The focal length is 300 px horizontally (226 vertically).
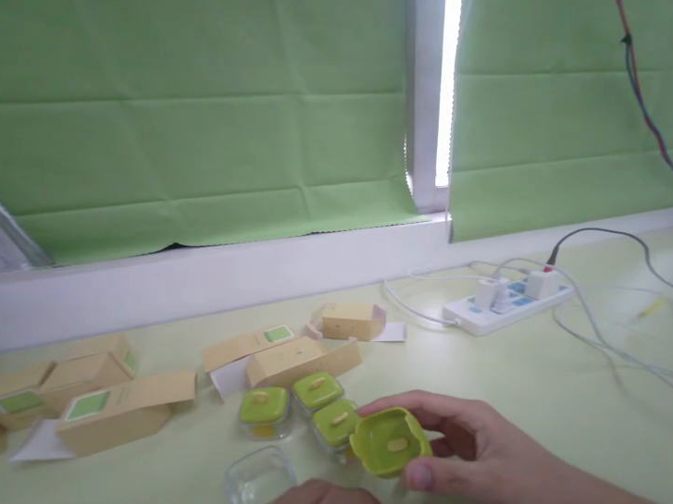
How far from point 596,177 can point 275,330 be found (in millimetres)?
757

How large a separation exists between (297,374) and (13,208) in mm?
611

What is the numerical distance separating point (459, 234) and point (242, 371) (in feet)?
1.67

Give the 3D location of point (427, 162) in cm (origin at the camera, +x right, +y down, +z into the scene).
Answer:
(18.4, -23.4, 62.3)

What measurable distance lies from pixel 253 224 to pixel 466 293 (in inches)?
16.74

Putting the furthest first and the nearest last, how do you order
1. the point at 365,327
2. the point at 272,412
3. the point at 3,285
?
1. the point at 3,285
2. the point at 365,327
3. the point at 272,412

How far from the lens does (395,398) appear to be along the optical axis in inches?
8.35

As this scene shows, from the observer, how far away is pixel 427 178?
64.1cm

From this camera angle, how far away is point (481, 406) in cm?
20.1

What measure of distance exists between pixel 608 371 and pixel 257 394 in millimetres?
385

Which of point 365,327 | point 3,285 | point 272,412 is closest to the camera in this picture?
point 272,412

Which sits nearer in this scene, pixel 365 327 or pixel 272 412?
pixel 272 412

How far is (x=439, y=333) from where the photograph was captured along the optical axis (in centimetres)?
41.6

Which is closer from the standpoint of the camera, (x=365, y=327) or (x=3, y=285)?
(x=365, y=327)

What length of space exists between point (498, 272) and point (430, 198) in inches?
12.14

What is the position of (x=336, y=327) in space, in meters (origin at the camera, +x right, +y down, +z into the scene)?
(0.000, 0.143, 0.420)

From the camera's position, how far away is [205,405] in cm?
32.5

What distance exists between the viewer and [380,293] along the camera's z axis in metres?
0.56

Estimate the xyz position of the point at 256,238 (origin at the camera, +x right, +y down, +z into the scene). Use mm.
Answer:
(-154, -33, 587)

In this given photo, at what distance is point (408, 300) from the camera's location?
507mm

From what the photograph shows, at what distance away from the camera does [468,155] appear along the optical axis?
544 mm

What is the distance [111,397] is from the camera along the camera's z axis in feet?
0.97

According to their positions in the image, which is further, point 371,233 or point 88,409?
point 371,233
